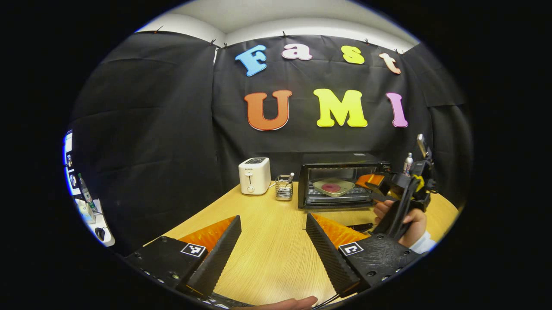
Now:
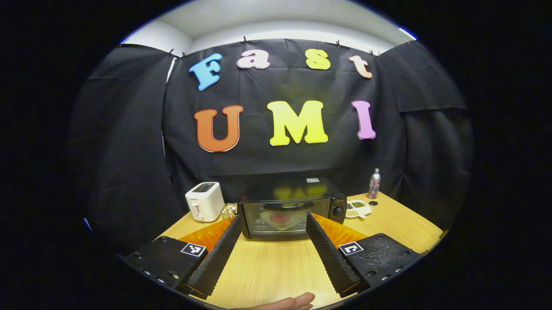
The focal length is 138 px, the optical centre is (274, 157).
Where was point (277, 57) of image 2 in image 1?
[317, 51]
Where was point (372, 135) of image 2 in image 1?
[405, 124]
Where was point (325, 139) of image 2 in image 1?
[365, 124]
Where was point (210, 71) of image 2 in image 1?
[257, 60]
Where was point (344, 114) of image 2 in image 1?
[380, 103]
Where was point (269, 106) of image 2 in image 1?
[315, 92]
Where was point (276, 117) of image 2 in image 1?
[321, 102]
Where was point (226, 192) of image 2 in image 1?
[273, 169]
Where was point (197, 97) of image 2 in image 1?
[246, 81]
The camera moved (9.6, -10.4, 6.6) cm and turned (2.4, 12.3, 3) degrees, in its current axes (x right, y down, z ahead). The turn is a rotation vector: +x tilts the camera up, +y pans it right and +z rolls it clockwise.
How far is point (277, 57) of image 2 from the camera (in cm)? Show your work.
Match in image 1: (317, 51)
Lens distortion: too large to triangulate
Depth by eye ≈ 68.8 cm
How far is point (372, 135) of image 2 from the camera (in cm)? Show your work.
Match in image 1: (405, 124)
Lens distortion: too large to triangulate
Depth by eye ≈ 69.6 cm
